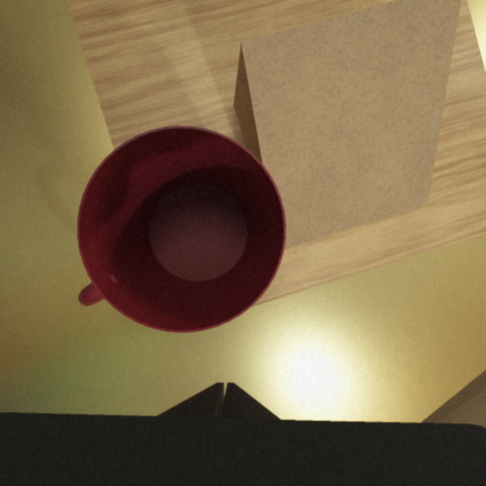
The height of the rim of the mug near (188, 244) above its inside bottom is 4.8 inches.
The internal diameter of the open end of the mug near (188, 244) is 3.8 inches.
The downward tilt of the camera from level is 85 degrees.
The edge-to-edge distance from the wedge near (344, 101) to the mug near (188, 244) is 0.6 inches.
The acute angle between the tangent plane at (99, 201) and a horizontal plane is 89 degrees.
